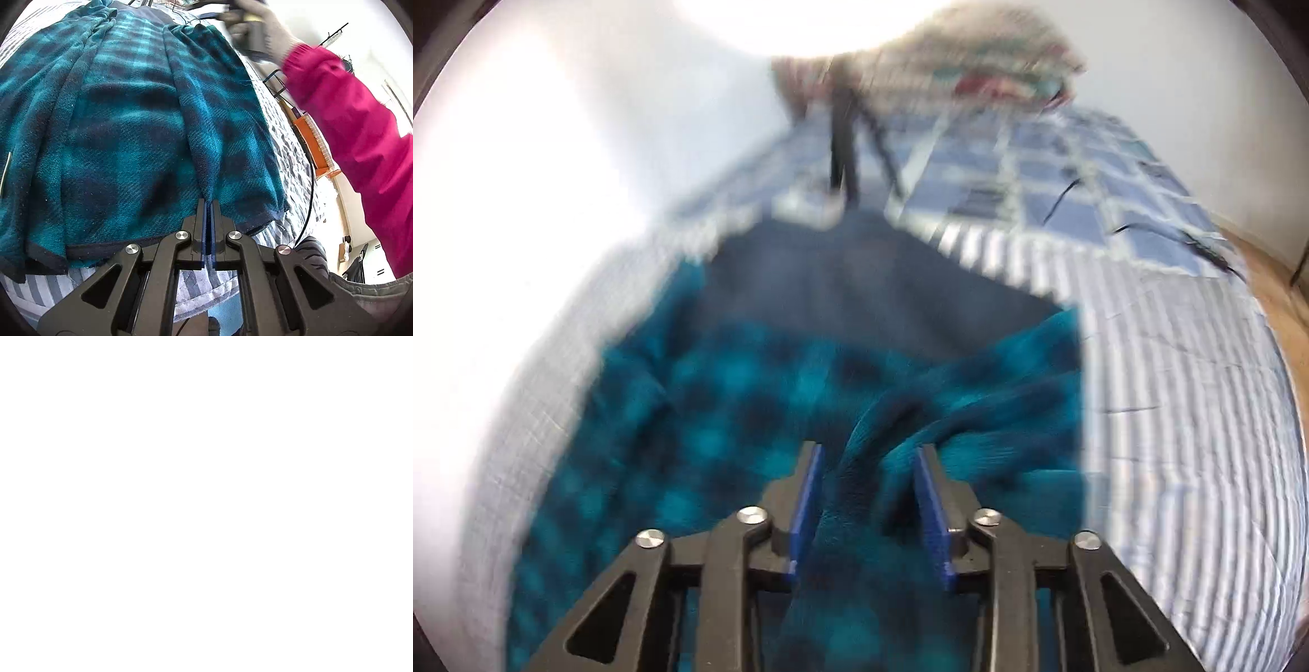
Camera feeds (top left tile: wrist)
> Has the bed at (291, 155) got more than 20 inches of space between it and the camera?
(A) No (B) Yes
(A) No
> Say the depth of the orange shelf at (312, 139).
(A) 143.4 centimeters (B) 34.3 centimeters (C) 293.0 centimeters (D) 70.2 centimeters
(A) 143.4 centimeters
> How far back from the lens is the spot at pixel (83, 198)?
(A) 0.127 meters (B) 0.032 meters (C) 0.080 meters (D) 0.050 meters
(C) 0.080 meters
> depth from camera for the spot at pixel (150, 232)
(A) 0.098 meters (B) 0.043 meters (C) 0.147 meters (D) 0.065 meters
(A) 0.098 meters
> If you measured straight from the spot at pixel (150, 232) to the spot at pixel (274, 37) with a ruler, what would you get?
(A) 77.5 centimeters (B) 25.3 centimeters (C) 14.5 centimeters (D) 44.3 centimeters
(B) 25.3 centimeters
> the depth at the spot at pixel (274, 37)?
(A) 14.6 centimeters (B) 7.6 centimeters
(A) 14.6 centimeters
